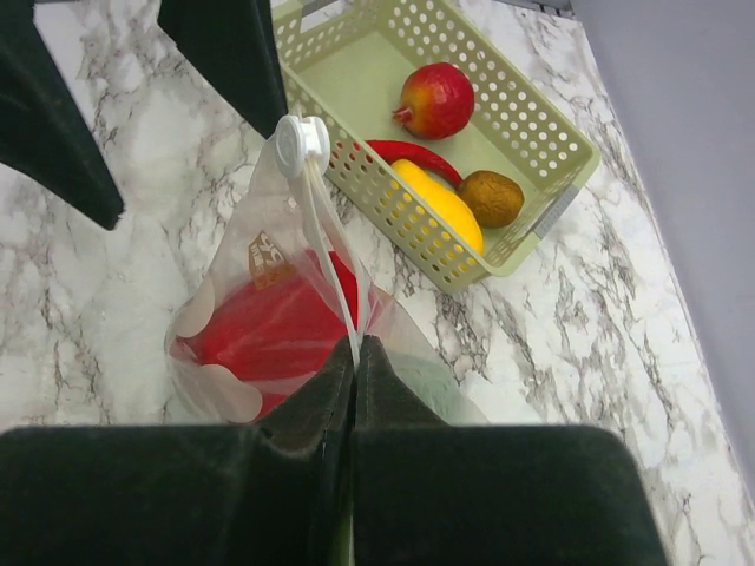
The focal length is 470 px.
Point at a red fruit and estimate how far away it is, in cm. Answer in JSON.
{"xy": [437, 109], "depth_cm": 44.3}
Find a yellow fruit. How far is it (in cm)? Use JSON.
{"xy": [441, 199], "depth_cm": 40.7}
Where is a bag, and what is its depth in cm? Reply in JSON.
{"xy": [287, 288], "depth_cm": 16.9}
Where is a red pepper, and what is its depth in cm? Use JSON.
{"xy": [394, 150], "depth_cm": 44.5}
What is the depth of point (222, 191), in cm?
40.4
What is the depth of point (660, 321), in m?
0.524
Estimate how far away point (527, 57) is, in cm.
61.2
